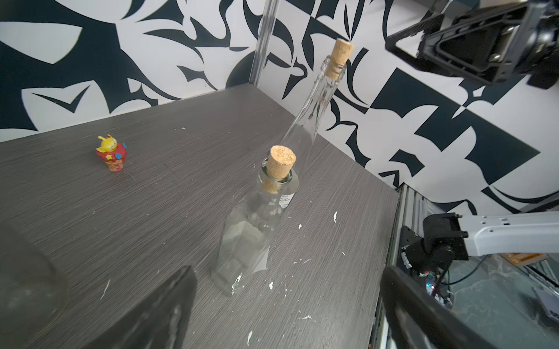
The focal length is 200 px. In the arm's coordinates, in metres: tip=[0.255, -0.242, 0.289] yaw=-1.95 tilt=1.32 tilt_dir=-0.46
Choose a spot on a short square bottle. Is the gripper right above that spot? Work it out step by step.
Short square bottle: at (248, 235)
Where the gripper would land: below the picture
Error right in the picture ≈ -0.008 m
Error up in the picture ≈ 0.069 m
Picture right, in the arm's axes = (cos(yaw), sin(yaw)) = (cos(-1.95), sin(-1.95)) = (-0.370, -0.929)
Picture up, in the arm's axes = (-sin(yaw), cos(yaw)) = (0.929, -0.370)
Move = error right × picture right + error up × picture up = -0.008 × (-0.370, -0.929) + 0.069 × (0.929, -0.370) = (0.067, -0.018) m
Target = tip + move = (0.255, -0.242) + (0.067, -0.018) = (0.322, -0.260) m
Length of the move = √(0.067² + (-0.018)²) = 0.069 m
Lined up (within 0.02 m)? 0.069 ≥ 0.02, so no
